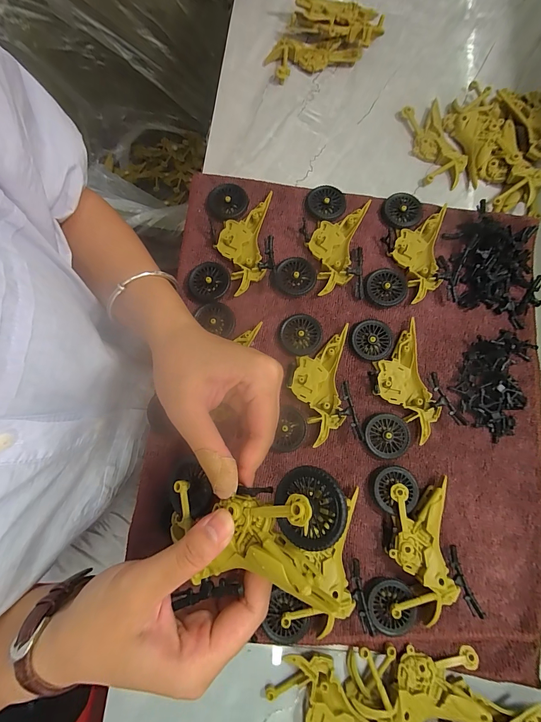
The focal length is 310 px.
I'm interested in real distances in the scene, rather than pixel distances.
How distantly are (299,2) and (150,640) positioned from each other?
1.800 ft

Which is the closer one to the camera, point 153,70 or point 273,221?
point 273,221

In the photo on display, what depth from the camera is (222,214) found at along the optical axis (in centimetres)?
29.6

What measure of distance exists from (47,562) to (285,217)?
0.344 metres

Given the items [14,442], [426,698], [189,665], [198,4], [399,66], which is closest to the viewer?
[189,665]

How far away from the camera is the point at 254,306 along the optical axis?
0.942 ft

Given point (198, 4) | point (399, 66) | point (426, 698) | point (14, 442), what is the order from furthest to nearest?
point (198, 4)
point (399, 66)
point (426, 698)
point (14, 442)

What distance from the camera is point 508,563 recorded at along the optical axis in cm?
25.4

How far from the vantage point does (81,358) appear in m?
0.205

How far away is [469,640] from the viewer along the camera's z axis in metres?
0.242

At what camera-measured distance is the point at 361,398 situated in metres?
0.275

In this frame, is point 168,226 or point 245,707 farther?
point 168,226

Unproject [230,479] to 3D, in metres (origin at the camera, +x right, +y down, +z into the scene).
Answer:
(-0.022, 0.065, 0.173)

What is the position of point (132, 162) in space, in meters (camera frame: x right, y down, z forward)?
(-0.341, -0.490, 0.773)

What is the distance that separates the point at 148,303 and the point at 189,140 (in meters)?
0.726

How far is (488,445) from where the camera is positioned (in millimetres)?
270

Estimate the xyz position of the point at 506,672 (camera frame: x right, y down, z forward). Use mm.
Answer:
(180, 237, 238)

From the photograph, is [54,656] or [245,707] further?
[245,707]

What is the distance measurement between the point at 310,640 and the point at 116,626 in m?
0.167

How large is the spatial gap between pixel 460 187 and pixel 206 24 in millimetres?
526

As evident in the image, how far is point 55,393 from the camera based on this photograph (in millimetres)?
192

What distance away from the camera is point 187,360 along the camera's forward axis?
182 mm

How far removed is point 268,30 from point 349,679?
2.050 ft
